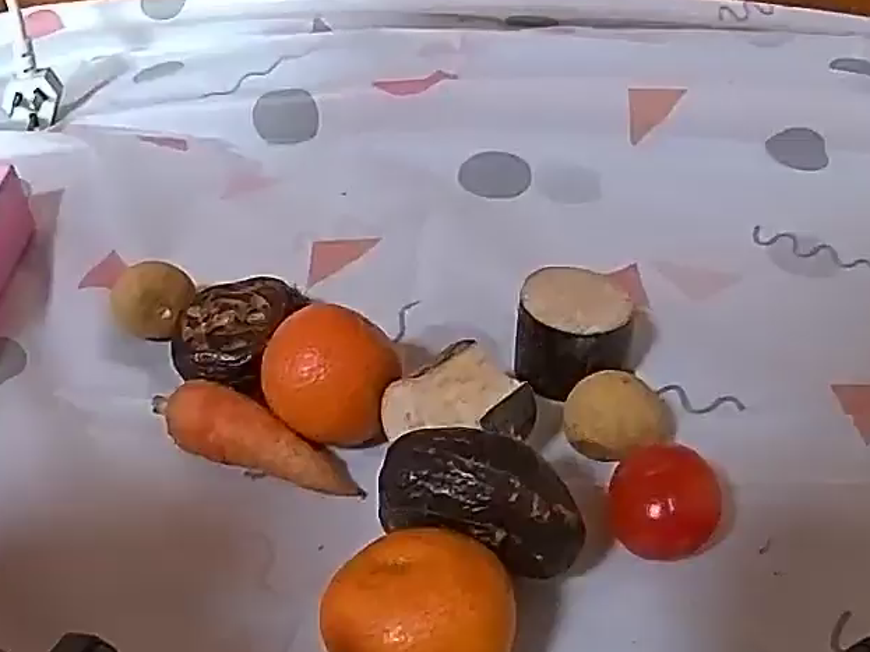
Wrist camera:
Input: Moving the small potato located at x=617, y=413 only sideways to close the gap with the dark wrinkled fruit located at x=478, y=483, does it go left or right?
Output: Left
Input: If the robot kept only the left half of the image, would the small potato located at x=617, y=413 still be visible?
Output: No
